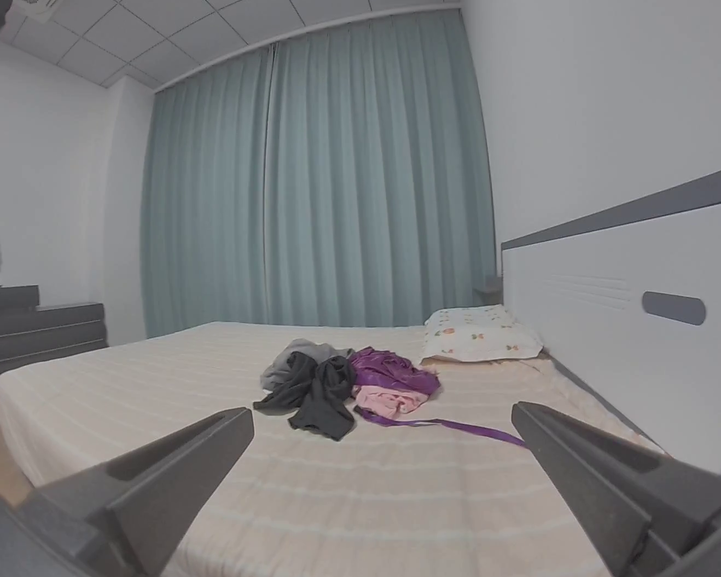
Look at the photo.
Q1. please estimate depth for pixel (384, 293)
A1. Pixel (384, 293) sits about 196.8 centimetres away.

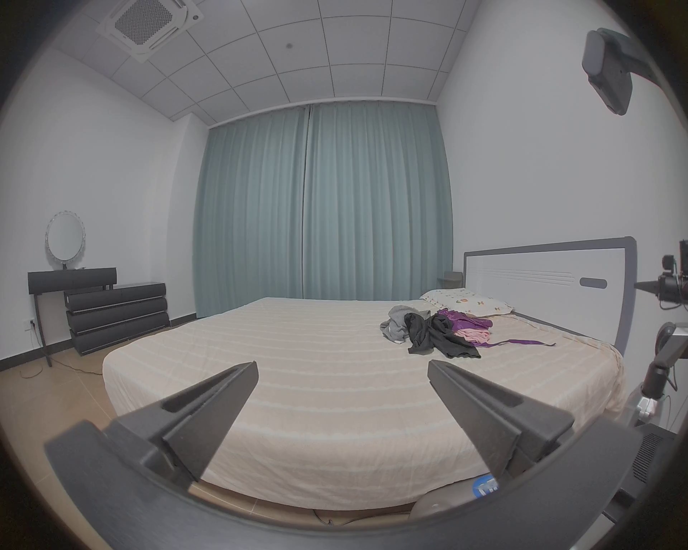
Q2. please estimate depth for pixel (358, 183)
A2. Pixel (358, 183) sits about 193.5 centimetres away.

